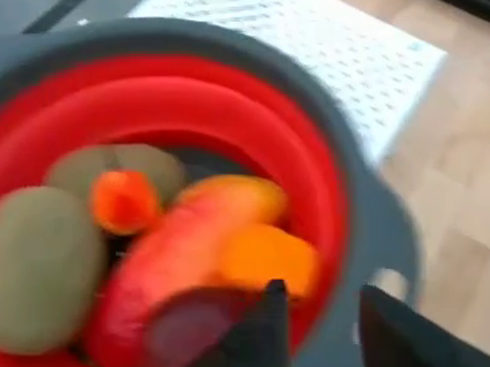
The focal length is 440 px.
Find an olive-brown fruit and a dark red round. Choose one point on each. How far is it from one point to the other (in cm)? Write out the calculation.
Olive-brown fruit: at (39, 268), depth ~ 16.5 cm
Dark red round: at (167, 101), depth ~ 24.2 cm
Difference in the image plane ~ 9.0 cm
Depth difference = 24.2 - 16.5 = 7.7 cm
Total distance = sqrt(difference in the image plane**2 + depth difference**2) = sqrt(9.0**2 + 7.7**2) = 11.8 cm
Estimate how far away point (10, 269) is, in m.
0.16
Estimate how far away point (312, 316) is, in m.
0.17
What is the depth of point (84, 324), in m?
0.18
